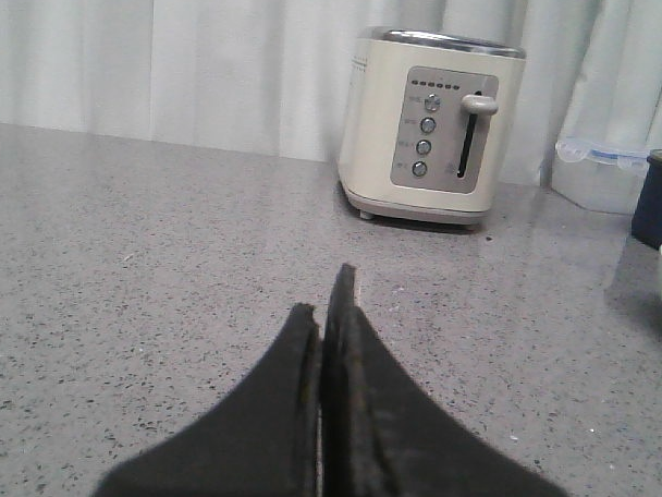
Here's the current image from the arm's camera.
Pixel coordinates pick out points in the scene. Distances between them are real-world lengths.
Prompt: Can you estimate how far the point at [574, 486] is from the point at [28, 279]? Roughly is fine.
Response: The distance is about 13 inches.

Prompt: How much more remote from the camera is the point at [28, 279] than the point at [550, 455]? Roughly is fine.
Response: Around 4 inches, I think.

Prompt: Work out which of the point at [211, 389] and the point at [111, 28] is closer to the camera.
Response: I'd say the point at [211, 389].

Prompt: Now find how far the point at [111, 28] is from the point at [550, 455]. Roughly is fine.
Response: It's about 27 inches.

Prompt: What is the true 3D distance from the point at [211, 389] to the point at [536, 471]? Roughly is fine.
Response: About 6 inches.

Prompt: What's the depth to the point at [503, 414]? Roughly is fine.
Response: Approximately 11 inches.

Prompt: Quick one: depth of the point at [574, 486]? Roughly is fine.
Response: Looks like 9 inches.

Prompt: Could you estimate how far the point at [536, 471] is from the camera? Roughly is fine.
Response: 9 inches.

